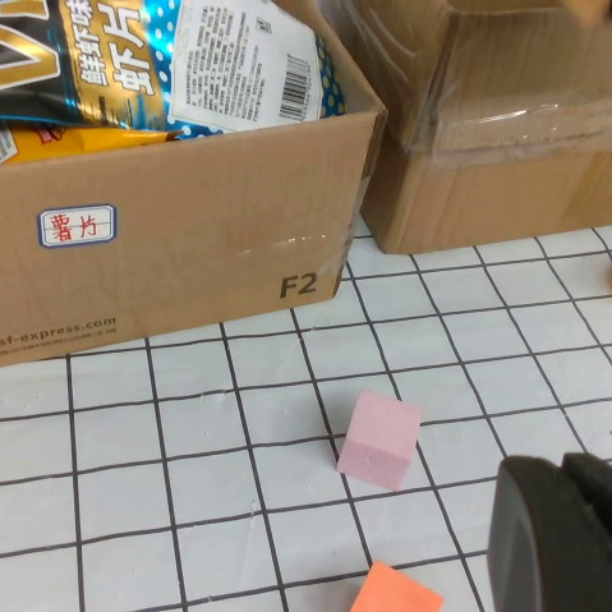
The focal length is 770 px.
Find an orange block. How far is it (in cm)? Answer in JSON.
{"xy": [387, 593], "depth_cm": 34.3}
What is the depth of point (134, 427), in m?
0.431
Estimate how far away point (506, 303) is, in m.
0.515
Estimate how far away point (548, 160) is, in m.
0.488
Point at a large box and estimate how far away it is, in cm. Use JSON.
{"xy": [205, 230], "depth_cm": 41.4}
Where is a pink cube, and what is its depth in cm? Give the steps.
Position in the image: (383, 428)
Edges: (368, 482), (394, 399)
Size in pixels = √((394 - 368)² + (482 - 399)²) = 87 px
Actual size ≈ 4.7 cm
Distance from the camera = focal length · actual size / size in pixels = 770 · 4.7 / 87 = 41.6 cm
